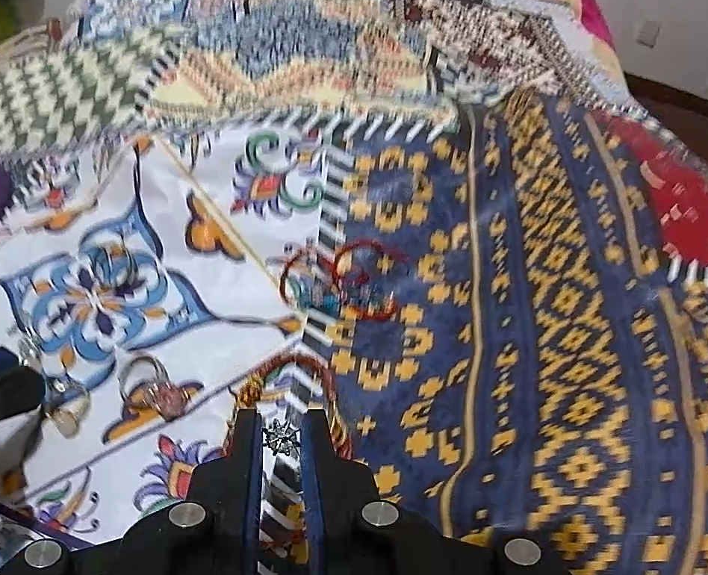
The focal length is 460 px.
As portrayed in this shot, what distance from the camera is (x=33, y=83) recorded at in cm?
27.7

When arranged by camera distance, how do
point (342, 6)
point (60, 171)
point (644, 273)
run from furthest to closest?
point (342, 6), point (60, 171), point (644, 273)

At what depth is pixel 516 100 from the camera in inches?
9.67

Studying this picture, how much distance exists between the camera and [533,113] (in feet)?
0.721

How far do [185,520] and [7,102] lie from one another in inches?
14.24

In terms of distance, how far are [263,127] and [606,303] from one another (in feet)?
0.553

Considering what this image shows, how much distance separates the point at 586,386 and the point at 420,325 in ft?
0.253

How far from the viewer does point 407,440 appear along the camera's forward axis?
0.470 feet

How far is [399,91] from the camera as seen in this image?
0.261m

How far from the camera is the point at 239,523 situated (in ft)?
0.237

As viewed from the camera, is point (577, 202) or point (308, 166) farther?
point (308, 166)

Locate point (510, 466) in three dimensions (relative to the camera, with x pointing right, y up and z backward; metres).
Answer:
(0.042, -0.045, -0.108)

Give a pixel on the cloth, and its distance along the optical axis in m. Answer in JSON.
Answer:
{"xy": [587, 341], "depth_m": 0.135}

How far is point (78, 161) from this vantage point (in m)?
0.233

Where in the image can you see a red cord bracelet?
(348,281)

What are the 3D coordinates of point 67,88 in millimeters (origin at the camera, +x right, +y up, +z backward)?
(-192, 144, -256)

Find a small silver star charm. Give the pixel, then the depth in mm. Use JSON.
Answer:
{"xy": [281, 438], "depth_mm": 154}

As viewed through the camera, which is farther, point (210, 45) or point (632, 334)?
point (210, 45)

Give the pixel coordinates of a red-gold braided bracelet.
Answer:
[288,375]

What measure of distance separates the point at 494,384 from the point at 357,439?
0.050 m

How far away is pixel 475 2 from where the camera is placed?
0.510 metres
